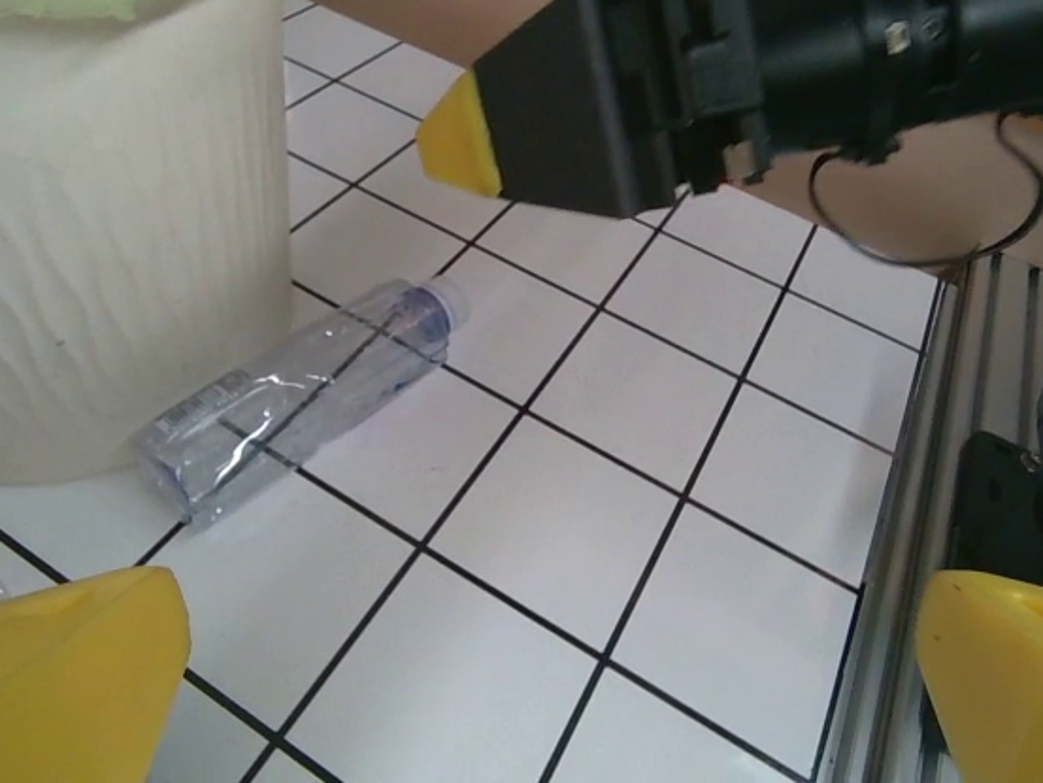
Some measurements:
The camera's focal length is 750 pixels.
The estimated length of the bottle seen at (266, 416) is 18.1 cm.
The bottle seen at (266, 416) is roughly 5.5 cm across.
